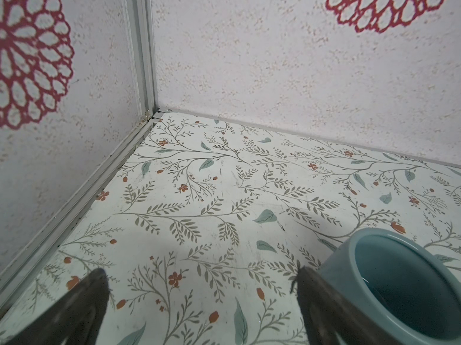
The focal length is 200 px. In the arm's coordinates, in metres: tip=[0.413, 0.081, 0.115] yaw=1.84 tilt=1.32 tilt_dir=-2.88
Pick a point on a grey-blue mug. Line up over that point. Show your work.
Grey-blue mug: pixel (381, 270)
Spot straight below the gripper: (197, 337)
Error right in the image ≈ 0.165 m
Error up in the image ≈ 0.037 m
Image right, in the arm's axes = (cos(yaw), sin(yaw)) = (cos(1.84), sin(1.84)) = (-0.266, 0.964)
Image up, in the arm's axes = (-sin(yaw), cos(yaw)) = (-0.964, -0.266)
Move = error right · image right + error up · image up = 0.165 · (-0.266, 0.964) + 0.037 · (-0.964, -0.266) = (-0.080, 0.149) m
Target = tip + move = (0.413, 0.081) + (-0.080, 0.149) = (0.333, 0.230) m
Length of the move = √((-0.080)² + 0.149²) = 0.169 m
Lined up before moving (within 0.02 m)? 0.169 ≥ 0.02, so no
